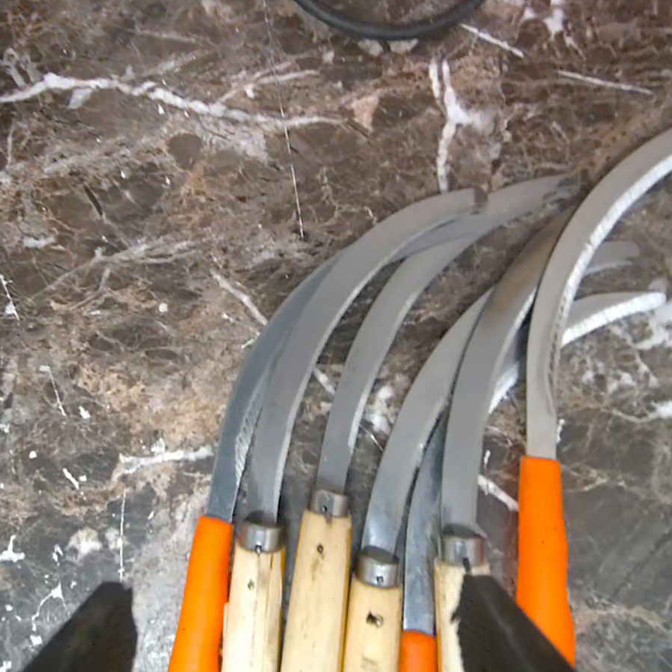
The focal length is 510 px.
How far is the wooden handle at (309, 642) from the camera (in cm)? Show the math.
Actual span ~ 2.2 cm
Edge pixels: (285, 640), (342, 646)
Span in pixels = sqrt((342 - 285)**2 + (646 - 640)**2) = 57 px
Depth = focal length * actual span / span in pixels = 510 * 2.2 / 57 = 19.7 cm
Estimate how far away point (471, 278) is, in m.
0.22
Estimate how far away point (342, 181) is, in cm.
22.8
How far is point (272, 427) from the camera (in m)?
0.21
